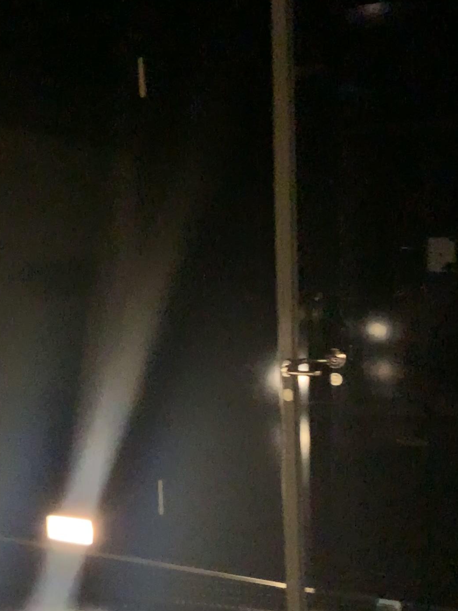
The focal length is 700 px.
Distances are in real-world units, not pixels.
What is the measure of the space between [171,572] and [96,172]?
1842 millimetres

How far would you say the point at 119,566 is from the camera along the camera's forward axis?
3.29m

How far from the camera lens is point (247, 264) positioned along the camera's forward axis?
2887mm

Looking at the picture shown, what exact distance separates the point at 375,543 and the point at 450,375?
2.52 feet

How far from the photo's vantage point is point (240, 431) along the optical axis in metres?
2.98

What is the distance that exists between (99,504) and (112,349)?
0.74 m

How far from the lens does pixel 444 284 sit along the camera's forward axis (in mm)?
2516

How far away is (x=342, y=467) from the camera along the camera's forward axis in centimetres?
282

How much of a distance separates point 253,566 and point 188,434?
623 millimetres

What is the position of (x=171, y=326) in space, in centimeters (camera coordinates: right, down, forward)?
(-25, 9, 306)

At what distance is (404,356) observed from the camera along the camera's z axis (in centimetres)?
266

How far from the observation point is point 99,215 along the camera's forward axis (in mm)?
3112

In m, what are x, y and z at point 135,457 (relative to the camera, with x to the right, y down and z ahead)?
(-0.43, 0.70, 3.21)

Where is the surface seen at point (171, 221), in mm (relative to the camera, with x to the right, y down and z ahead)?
(-246, -362, 3017)

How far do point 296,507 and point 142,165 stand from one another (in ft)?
5.21

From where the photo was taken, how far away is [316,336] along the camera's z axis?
2.78 metres

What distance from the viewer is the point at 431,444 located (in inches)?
103

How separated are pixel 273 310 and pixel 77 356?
1012 mm
